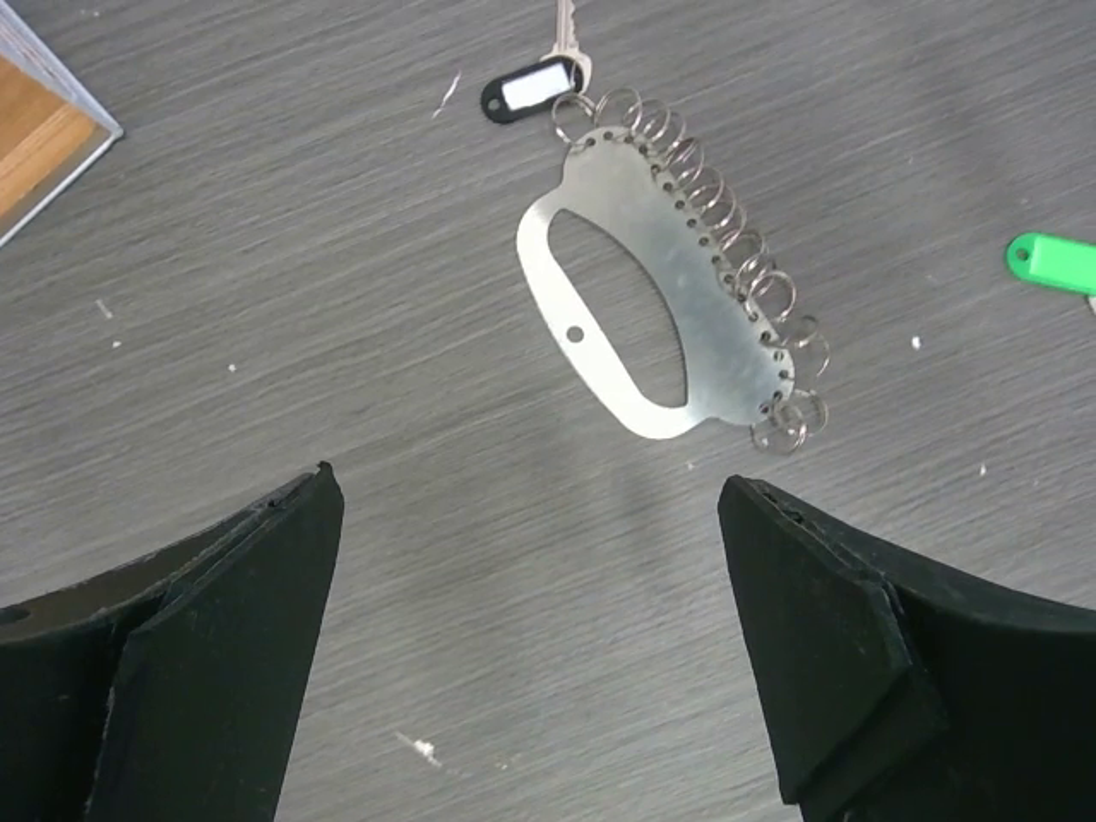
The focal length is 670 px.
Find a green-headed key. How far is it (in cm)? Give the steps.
Location: (1048, 261)
Endpoints: (1048, 285), (1058, 236)
Size in pixels = sqrt((1058 - 1048)**2 + (285 - 236)**2) = 50 px
Actual size ~ 2.2 cm
Depth = focal length * actual size / size in pixels = 670 * 2.2 / 50 = 29.5 cm
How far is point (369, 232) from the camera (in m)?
0.306
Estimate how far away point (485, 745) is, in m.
0.286
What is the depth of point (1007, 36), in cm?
30.7
